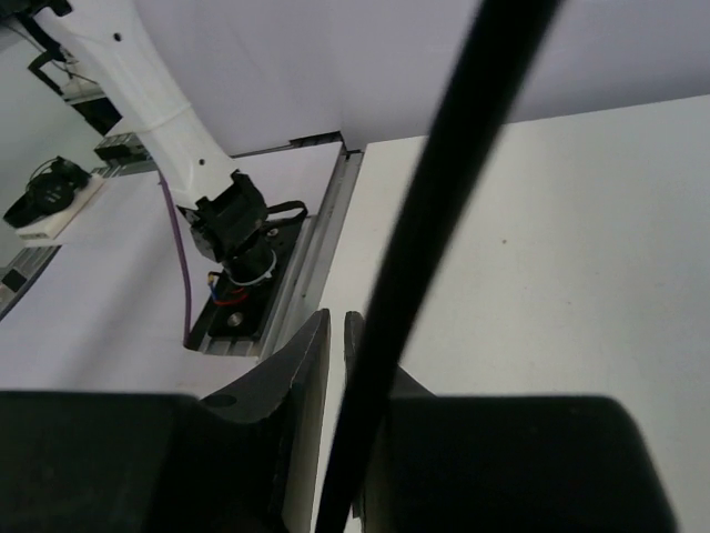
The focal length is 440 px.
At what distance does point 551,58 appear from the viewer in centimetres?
60.0

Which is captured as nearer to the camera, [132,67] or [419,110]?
[132,67]

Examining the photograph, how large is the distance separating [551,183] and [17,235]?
958 mm

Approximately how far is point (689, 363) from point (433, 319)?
218 millimetres

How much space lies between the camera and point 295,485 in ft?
0.23

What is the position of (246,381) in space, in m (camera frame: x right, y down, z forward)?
(-0.022, 0.022, 0.087)

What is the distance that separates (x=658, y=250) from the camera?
16.86 inches

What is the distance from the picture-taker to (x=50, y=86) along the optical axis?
151.3cm

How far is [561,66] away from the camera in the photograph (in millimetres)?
606

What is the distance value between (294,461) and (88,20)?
39.9 centimetres

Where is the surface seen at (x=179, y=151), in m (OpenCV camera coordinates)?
(-0.166, -0.114, 0.407)

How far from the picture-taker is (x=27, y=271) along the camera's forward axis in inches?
29.30

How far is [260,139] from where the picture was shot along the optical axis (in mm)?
792

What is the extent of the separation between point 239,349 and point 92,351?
0.22m

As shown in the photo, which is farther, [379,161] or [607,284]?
[379,161]

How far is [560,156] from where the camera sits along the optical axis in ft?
1.85

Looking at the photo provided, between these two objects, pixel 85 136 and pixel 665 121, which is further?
pixel 85 136
